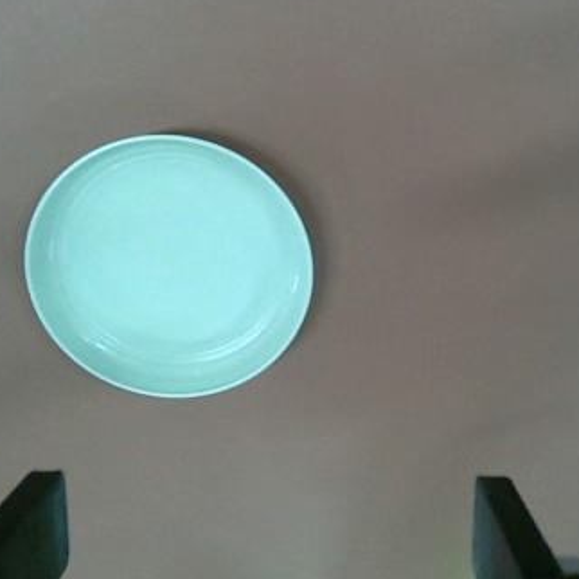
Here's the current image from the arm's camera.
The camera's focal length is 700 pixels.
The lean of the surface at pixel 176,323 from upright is 88 degrees.
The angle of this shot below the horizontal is 65 degrees.
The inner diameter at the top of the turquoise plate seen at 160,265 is 7 in.
